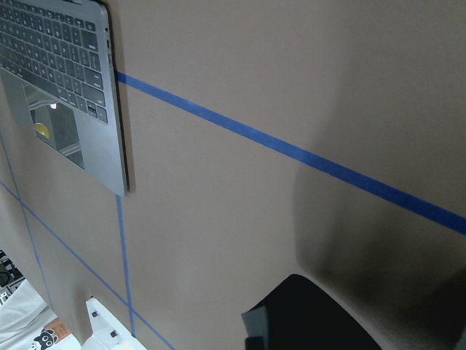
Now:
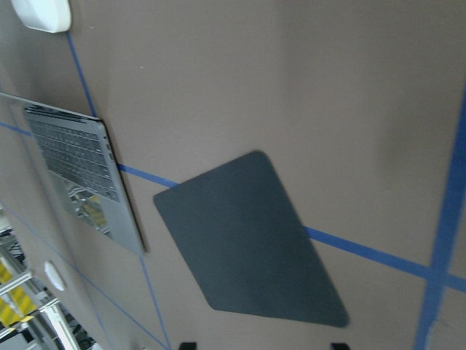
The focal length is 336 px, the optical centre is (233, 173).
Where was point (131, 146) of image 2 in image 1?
[147, 47]
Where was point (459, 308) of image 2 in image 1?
out of view
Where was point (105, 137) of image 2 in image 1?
[106, 29]
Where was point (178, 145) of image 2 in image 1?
[230, 55]
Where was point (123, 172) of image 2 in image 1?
[121, 84]
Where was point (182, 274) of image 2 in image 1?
[175, 224]
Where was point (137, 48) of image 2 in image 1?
out of view
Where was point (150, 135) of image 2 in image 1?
[186, 36]
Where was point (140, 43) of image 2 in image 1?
out of view
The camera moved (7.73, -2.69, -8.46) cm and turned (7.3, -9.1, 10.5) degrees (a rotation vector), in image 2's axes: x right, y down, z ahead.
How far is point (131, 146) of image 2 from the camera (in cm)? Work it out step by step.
Match in image 1: (147, 47)
Lens distortion: small
Without the rotation = (147, 47) rotated by (-7.3, 9.1, -10.5) degrees = (188, 108)
Disparity in x = 188 − 131 = 57 px
Pixels from centre = 188 − 233 = -45 px
Depth = (focal length × move right − pixels from centre × move ahead) / disparity = (336 × 7.73 − (-45) × (-8.46)) / 57 = (2597.28 − 380.7) / 57 = 2216.58 / 57 = 38.9 cm
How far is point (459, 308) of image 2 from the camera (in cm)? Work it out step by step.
Match in image 1: out of view, so can't triangulate
Estimated depth ≈ 19.8 cm
